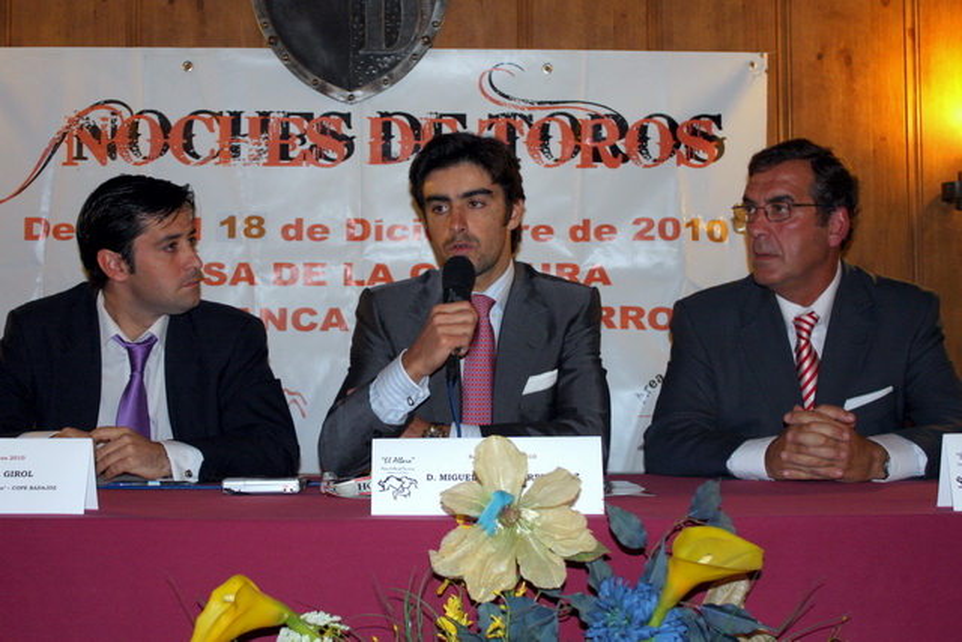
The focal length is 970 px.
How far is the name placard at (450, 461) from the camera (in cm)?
133.0
